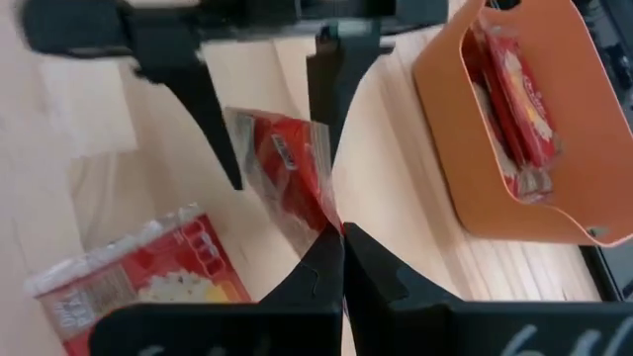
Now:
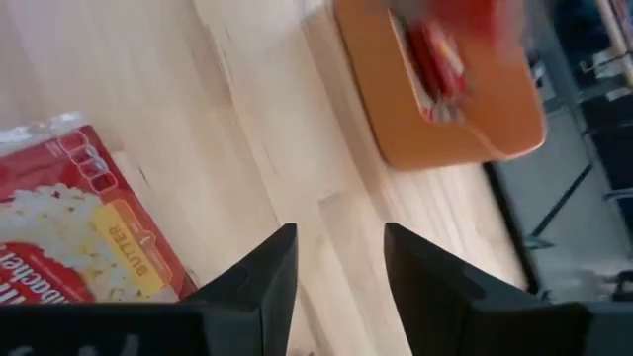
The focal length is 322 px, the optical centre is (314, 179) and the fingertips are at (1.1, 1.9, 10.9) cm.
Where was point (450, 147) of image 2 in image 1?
[538, 226]
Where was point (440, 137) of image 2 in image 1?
[524, 210]
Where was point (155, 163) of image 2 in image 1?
[254, 245]
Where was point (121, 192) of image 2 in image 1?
[227, 274]
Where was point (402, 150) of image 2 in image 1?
[479, 217]
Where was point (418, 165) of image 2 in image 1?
[498, 234]
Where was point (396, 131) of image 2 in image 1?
[476, 200]
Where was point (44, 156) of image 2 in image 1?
[171, 244]
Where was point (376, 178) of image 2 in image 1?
[451, 242]
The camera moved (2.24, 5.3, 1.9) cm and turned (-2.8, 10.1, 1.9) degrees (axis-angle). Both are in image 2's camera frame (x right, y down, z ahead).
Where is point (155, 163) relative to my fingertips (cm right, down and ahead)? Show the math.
Match in image 1: (254, 245)
Lens distortion: small
Without the rotation = (254, 245) rotated by (2.8, -10.1, -1.9) degrees = (196, 235)
Shift in y = 235 - 163 = 72 px
Pixels from centre = 235 - 179 = 56 px
Depth = (focal length * move down - pixels from centre * move ahead) / shift = (322 * 5.3 - 56 * 1.9) / 72 = (1706.6 - 106.4) / 72 = 1600.2 / 72 = 22.2 cm
Right of the camera = (x - centre x) * depth / focal length = (155 - 314) * 22.2 / 322 = -11.0 cm
Down from the camera = (y - centre y) * depth / focal length = (163 - 179) * 22.2 / 322 = -1.1 cm
From the fingertips = (right, down, depth) - fingertips = (-11.0, -1.1, 22.2) - (1.1, 1.9, 10.9) = (-12.1, -3.0, 11.3) cm
Would the fingertips close on that exact spot? no
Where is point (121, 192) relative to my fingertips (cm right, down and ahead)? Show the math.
Match in image 1: (227, 274)
Lens distortion: small
Without the rotation = (227, 274) rotated by (2.8, -10.1, -1.9) degrees = (167, 267)
Shift in y = 267 - 192 = 75 px
Pixels from centre = 267 - 179 = 88 px
Depth = (focal length * move down - pixels from centre * move ahead) / shift = (322 * 5.3 - 88 * 1.9) / 75 = (1706.6 - 167.2) / 75 = 1539.4 / 75 = 20.5 cm
Right of the camera = (x - centre x) * depth / focal length = (121 - 314) * 20.5 / 322 = -12.3 cm
Down from the camera = (y - centre y) * depth / focal length = (192 - 179) * 20.5 / 322 = 0.8 cm
From the fingertips = (right, down, depth) - fingertips = (-12.3, 0.8, 20.5) - (1.1, 1.9, 10.9) = (-13.4, -1.1, 9.6) cm
Would the fingertips close on that exact spot? no
